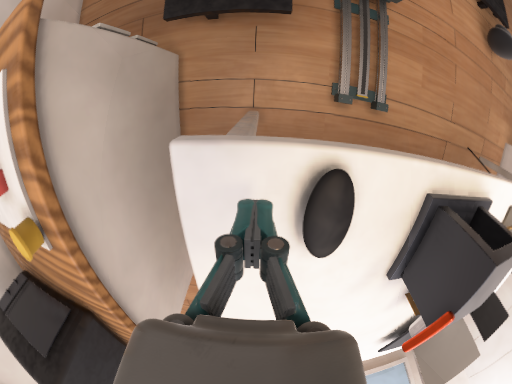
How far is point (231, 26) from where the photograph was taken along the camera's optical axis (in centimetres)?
65.2

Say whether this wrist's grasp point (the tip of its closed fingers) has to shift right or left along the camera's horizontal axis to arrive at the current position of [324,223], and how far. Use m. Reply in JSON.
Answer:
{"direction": "right", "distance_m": 0.065}

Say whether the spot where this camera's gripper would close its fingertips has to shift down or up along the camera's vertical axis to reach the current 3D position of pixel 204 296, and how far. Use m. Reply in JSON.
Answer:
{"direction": "down", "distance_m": 0.020}

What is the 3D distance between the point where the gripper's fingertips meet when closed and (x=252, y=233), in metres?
0.025

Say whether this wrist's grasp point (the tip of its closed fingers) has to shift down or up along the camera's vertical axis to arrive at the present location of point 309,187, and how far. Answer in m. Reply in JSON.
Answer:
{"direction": "up", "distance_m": 0.026}

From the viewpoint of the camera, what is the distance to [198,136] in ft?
0.607

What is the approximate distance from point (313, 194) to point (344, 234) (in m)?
0.065

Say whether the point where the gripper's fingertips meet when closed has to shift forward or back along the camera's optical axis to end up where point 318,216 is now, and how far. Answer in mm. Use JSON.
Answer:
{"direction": "forward", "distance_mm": 38}

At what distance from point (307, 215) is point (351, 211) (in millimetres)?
48

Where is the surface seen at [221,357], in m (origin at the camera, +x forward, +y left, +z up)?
(0.038, 0.009, -0.043)

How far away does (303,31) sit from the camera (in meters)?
0.652

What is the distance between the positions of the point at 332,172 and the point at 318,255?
94 mm

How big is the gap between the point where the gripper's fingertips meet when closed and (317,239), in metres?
0.083

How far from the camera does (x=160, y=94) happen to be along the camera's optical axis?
2.073ft

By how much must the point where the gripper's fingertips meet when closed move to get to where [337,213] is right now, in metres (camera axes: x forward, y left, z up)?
(0.037, -0.076, 0.002)

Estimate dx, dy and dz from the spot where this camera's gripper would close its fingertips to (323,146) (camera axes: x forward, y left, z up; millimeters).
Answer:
(36, -63, 64)

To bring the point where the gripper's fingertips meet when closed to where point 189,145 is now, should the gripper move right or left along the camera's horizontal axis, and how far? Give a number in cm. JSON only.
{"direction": "left", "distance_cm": 6.0}

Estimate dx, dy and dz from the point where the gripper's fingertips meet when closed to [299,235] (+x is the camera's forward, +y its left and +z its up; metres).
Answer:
(0.080, -0.050, -0.027)

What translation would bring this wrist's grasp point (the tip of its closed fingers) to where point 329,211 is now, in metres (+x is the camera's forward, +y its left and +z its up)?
(0.035, -0.068, 0.004)

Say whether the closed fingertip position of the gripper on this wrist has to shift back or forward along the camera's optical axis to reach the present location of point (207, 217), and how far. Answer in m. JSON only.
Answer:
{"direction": "forward", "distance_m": 0.073}
